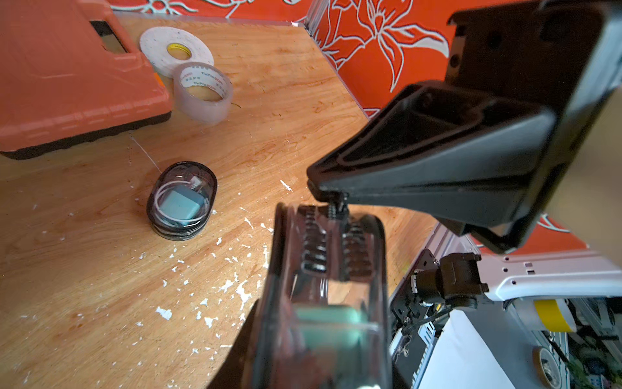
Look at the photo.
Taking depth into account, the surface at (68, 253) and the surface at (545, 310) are 1.038 metres apart.
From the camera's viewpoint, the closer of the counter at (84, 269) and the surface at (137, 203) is the counter at (84, 269).
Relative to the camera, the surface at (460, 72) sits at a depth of 0.103 metres.
